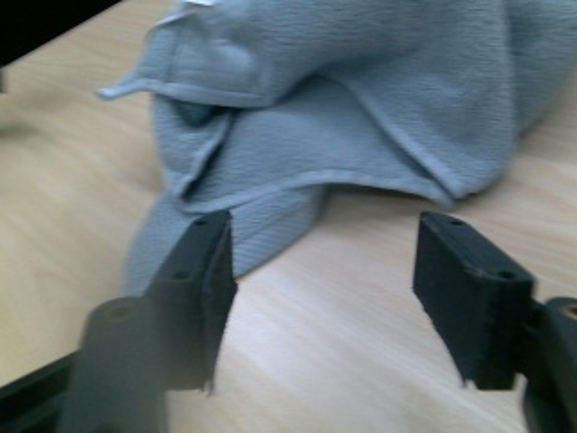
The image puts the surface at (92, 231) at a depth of 24.4 cm.
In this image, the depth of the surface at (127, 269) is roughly 21.1 cm.
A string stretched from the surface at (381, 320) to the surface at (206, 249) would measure 10.5 cm.
